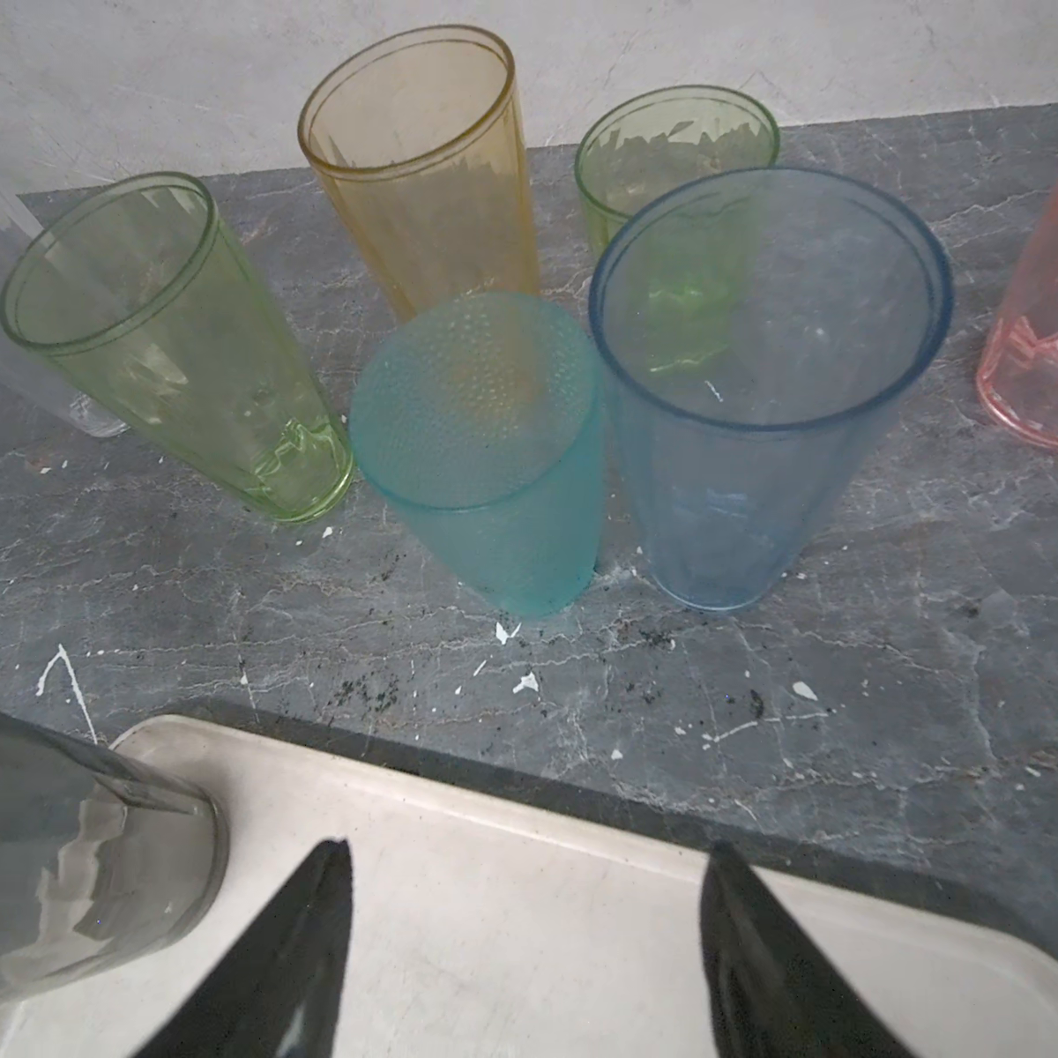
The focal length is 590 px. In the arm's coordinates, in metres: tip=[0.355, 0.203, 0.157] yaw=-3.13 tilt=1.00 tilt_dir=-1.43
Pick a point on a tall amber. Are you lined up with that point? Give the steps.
Tall amber: pixel (420, 165)
Where the gripper would land, going straight down: (594, 878)
Offset right in the image ≈ -0.031 m
Offset up in the image ≈ 0.194 m
Image right, in the arm's axes = (cos(yaw), sin(yaw)) = (cos(-3.13), sin(-3.13)) = (-1.000, -0.012)
Image up, in the arm's axes = (-sin(yaw), cos(yaw)) = (0.012, -1.000)
Move = offset right × image right + offset up × image up = -0.031 × (-1.000, -0.012) + 0.194 × (0.012, -1.000) = (0.033, -0.194) m
New position = tip + move = (0.355, 0.203) + (0.033, -0.194) = (0.388, 0.009) m
Distance to move = √(0.033² + (-0.194)²) = 0.197 m
Lined up (within 0.02 m)? 0.197 ≥ 0.02, so no
